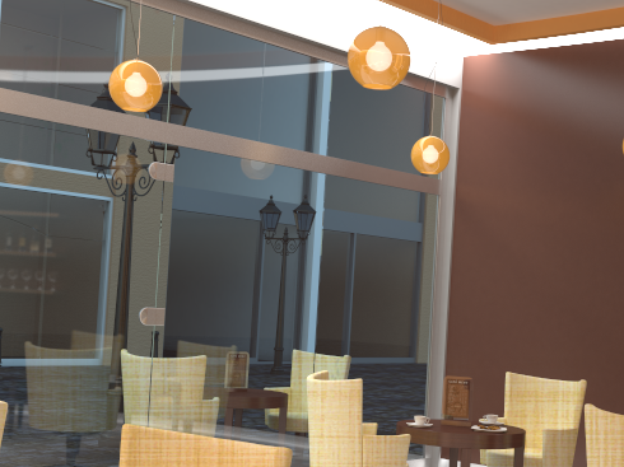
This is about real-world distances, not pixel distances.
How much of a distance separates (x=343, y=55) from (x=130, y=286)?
2.81 meters

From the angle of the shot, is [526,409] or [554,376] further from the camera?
[554,376]

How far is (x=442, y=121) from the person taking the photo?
10310 mm

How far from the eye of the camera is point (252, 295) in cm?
858

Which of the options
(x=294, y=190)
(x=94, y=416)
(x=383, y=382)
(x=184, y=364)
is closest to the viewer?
(x=94, y=416)

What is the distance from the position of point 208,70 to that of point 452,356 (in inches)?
142

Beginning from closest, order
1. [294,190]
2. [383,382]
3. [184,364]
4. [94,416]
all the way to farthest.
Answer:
[94,416] < [184,364] < [294,190] < [383,382]

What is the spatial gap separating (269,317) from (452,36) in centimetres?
313

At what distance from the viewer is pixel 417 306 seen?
10.1 metres

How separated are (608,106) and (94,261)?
4.45 metres

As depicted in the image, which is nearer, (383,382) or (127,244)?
(127,244)

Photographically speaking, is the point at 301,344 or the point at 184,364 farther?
the point at 301,344

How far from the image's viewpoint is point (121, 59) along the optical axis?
7.69 meters

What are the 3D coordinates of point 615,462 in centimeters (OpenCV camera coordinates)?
(153, 116, 555)

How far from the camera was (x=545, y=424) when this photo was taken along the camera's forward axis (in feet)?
27.2

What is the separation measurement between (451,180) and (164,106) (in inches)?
131

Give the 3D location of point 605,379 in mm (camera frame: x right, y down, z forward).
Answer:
(2411, 1204, 9086)

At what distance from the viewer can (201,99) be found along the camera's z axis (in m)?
8.21

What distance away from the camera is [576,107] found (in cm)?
952

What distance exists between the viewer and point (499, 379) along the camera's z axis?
982cm

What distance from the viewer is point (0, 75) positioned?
7.05 m

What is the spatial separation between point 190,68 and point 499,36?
315cm

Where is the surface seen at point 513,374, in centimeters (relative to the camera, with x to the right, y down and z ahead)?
(153, 107, 842)
